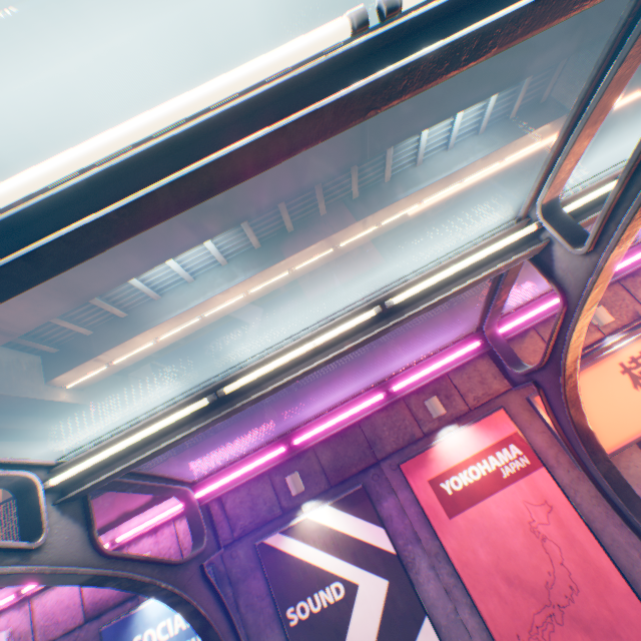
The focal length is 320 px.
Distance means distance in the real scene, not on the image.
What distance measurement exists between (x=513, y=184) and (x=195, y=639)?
2576 cm

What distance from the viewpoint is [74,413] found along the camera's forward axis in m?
16.3

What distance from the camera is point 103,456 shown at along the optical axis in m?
3.83

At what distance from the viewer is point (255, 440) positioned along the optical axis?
308 inches

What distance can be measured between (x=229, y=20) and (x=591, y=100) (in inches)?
362

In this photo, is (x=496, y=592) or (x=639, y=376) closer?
(x=496, y=592)

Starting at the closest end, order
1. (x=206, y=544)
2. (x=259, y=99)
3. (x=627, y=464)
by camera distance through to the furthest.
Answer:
1. (x=259, y=99)
2. (x=206, y=544)
3. (x=627, y=464)

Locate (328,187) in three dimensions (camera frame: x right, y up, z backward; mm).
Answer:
(341, 6030, -14562)

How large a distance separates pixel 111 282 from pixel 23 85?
573 centimetres

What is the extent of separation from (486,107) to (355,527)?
17540mm

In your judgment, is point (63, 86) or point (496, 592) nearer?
point (496, 592)

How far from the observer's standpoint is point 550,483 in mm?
6566

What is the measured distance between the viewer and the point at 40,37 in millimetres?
7527

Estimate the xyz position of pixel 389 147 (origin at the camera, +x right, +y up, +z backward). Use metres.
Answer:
(2.57, 6.47, -12.00)

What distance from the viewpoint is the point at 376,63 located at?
173 centimetres

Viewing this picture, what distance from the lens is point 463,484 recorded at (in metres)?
6.77

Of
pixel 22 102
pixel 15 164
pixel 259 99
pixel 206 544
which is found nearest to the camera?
pixel 259 99

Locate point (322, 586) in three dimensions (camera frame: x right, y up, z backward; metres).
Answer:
(0.03, -5.40, -6.50)

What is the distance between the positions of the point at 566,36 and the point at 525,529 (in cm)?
1585

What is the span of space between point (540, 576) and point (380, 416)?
13.4 ft

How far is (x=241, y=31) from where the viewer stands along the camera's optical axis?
28.0 feet

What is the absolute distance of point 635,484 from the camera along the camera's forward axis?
6492mm
